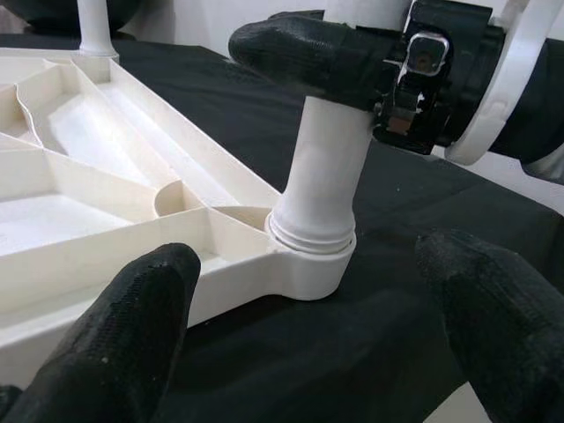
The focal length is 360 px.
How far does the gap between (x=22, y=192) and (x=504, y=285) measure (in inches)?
13.48

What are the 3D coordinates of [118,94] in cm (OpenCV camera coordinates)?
(-24.6, -17.0, 52.6)

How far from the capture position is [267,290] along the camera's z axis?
23.6 centimetres

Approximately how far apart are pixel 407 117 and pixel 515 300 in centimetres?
11.1

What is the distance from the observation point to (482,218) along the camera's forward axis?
387 mm

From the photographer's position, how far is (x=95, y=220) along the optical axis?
0.276 m

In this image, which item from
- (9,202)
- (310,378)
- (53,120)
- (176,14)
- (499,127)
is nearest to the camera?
(499,127)

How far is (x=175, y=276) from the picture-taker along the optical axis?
84 millimetres

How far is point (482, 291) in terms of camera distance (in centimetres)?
7.3

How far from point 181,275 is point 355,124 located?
133mm

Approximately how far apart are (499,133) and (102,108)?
409 mm

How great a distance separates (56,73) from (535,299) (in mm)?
578

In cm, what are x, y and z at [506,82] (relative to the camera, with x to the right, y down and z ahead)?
(8.8, -5.0, 14.0)

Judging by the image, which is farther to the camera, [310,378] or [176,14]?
[176,14]

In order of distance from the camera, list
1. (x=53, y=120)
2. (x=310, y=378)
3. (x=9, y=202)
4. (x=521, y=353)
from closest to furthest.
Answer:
(x=521, y=353) → (x=310, y=378) → (x=9, y=202) → (x=53, y=120)

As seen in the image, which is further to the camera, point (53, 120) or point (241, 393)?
point (53, 120)

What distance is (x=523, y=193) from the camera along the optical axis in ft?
1.559

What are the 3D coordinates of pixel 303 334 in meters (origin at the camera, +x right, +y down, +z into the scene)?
(0.011, 0.076, 0.217)

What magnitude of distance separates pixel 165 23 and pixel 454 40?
108.5 centimetres

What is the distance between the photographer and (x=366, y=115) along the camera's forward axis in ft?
0.608

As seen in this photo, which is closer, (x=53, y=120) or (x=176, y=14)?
(x=53, y=120)

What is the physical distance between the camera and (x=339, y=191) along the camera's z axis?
0.711 feet

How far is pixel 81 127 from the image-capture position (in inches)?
15.61
